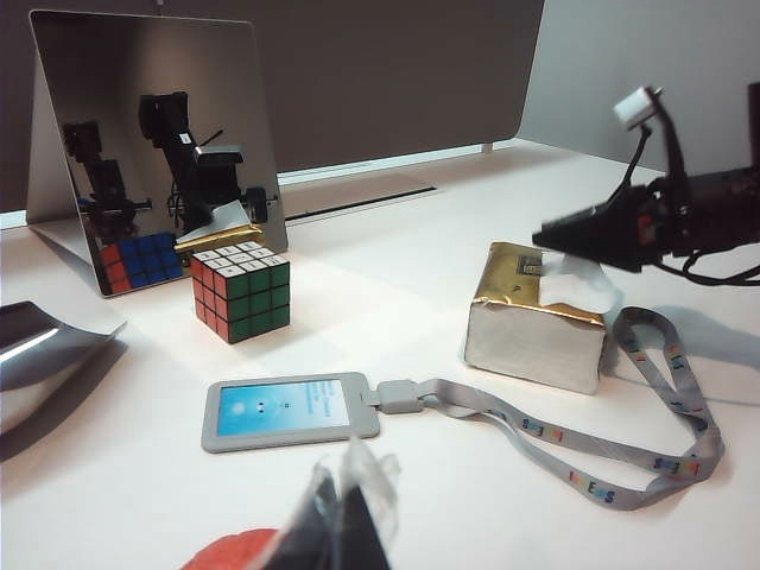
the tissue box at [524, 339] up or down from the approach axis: down
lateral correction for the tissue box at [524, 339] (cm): 10.6 right
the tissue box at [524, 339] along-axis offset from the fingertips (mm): 267
